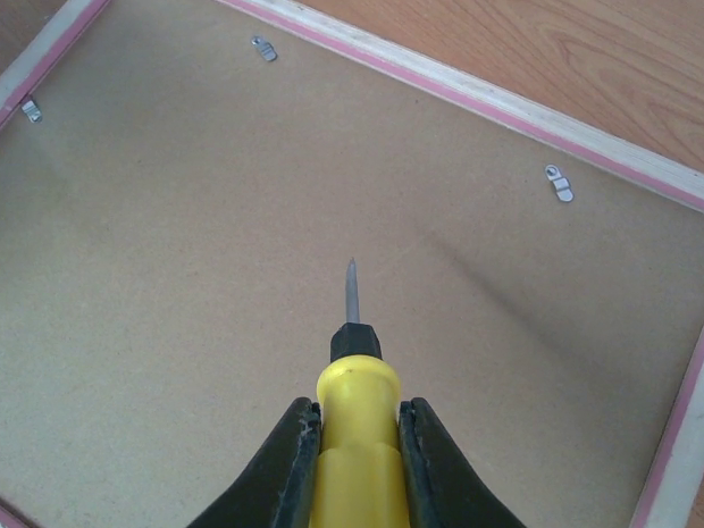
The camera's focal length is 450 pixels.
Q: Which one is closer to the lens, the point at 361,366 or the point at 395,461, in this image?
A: The point at 395,461
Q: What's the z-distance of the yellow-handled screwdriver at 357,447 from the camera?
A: 7cm
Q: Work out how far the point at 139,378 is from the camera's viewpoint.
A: 23cm
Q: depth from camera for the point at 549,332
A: 23cm
